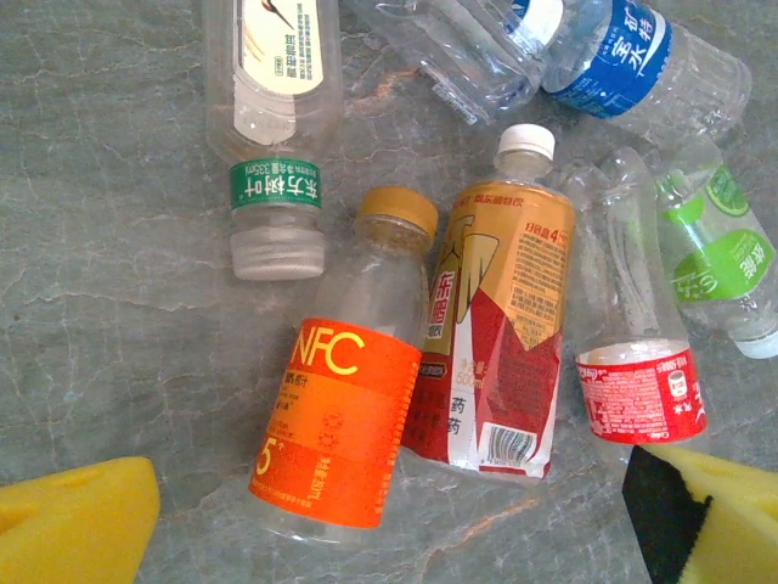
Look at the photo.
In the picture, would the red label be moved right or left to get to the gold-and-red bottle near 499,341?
Left

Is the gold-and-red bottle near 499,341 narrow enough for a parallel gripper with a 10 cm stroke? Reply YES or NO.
YES

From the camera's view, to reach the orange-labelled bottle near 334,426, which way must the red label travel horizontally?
Left

